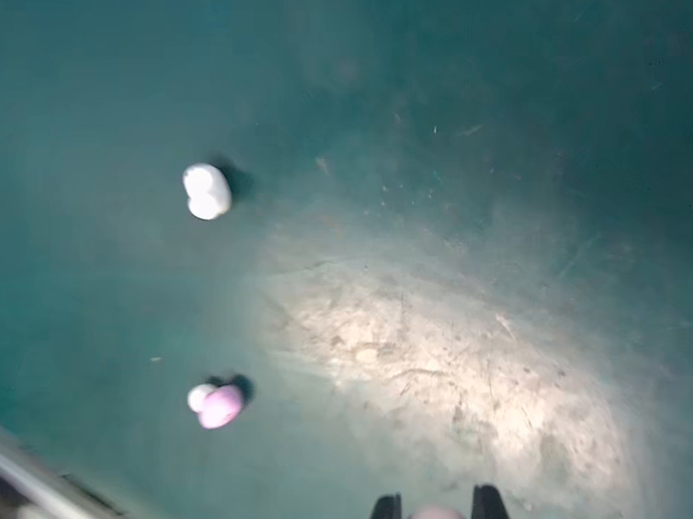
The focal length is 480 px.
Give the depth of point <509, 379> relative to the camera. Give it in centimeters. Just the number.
19.4
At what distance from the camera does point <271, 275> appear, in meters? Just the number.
0.233
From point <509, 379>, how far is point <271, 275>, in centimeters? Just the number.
11.6
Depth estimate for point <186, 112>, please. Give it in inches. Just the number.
9.4
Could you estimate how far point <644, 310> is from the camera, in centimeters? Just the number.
16.8
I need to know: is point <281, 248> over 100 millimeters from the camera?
yep
